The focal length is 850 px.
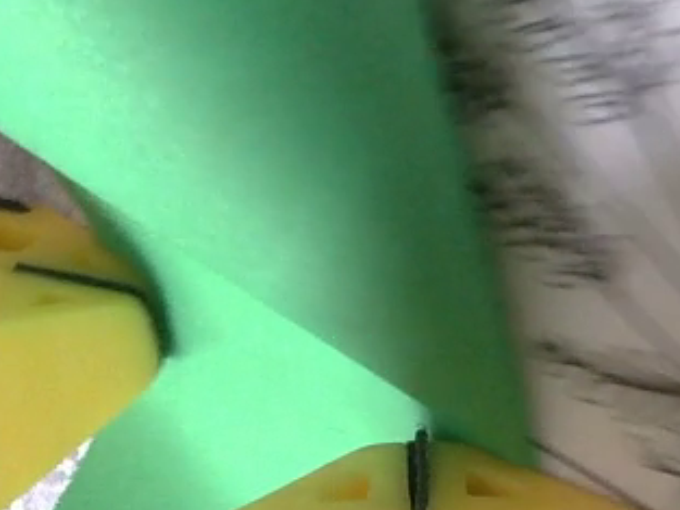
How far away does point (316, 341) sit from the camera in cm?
10.4

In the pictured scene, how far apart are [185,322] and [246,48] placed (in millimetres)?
65

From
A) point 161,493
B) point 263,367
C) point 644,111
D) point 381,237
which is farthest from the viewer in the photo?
point 161,493

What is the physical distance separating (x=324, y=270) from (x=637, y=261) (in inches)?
1.26

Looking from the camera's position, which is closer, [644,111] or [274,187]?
[644,111]

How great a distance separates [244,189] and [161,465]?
8.3 cm

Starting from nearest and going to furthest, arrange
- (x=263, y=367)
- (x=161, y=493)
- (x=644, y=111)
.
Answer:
(x=644, y=111) → (x=263, y=367) → (x=161, y=493)

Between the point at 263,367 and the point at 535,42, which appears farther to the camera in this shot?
the point at 263,367

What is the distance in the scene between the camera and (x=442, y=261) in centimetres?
8.0

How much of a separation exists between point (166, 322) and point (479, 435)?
0.070 metres

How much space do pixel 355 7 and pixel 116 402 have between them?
8.9cm

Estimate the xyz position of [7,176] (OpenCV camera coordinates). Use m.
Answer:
(-0.071, -0.017, 0.187)

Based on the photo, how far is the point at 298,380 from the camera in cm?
11.1

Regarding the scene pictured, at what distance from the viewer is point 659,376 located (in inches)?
2.70

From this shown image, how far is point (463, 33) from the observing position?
2.86 inches

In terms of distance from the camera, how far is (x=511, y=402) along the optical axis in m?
0.083

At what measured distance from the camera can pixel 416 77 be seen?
7.4 cm

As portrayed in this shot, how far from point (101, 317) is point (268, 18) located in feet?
0.239

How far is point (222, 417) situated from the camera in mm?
135

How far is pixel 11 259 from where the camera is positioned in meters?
0.143

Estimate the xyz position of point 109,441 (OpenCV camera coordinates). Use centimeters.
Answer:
(-4.3, 3.5, 16.8)

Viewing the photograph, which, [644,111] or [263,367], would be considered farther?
[263,367]

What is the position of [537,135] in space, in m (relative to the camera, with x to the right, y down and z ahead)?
(0.017, -0.010, 0.070)
